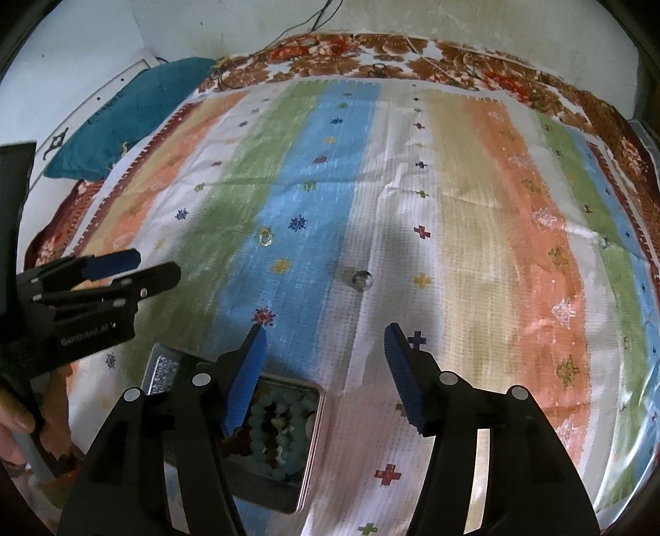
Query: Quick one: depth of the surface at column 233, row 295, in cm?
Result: Roughly 25.2 cm
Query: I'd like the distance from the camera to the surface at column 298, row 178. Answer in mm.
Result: Roughly 327 mm
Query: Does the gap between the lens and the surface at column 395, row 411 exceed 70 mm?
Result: Yep
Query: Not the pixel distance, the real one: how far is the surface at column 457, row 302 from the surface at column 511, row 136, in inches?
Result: Roughly 15.4 in
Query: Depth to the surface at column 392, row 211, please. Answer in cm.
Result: Roughly 27.3 cm
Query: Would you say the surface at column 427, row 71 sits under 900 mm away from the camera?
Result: Yep
